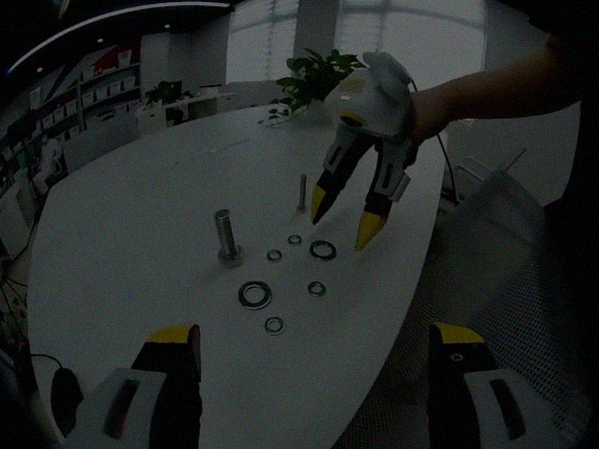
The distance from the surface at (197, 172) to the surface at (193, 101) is 279 cm.
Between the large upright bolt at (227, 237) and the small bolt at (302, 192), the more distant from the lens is the small bolt.
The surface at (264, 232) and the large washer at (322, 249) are 8 cm apart.
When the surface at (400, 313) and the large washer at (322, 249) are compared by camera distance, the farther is the large washer at (322, 249).
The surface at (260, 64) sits 312 cm from the camera.
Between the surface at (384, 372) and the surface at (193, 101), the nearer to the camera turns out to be the surface at (384, 372).
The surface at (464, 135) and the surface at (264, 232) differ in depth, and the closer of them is the surface at (264, 232).
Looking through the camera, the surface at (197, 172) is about 46 cm away.
